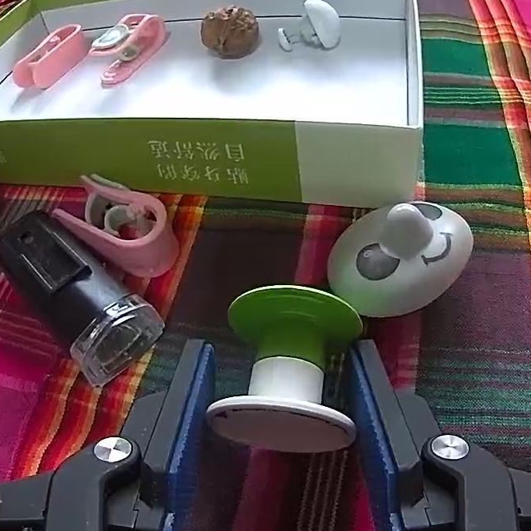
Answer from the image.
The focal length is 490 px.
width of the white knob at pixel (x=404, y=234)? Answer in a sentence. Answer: The white knob at pixel (x=404, y=234) measures 0.5 in across.
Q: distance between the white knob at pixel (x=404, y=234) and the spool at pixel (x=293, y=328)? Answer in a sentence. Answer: The direct distance between the white knob at pixel (x=404, y=234) and the spool at pixel (x=293, y=328) works out to 1.6 in.
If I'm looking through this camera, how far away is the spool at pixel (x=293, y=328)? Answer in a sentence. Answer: From the look of it, the spool at pixel (x=293, y=328) is 4.5 in from the camera.
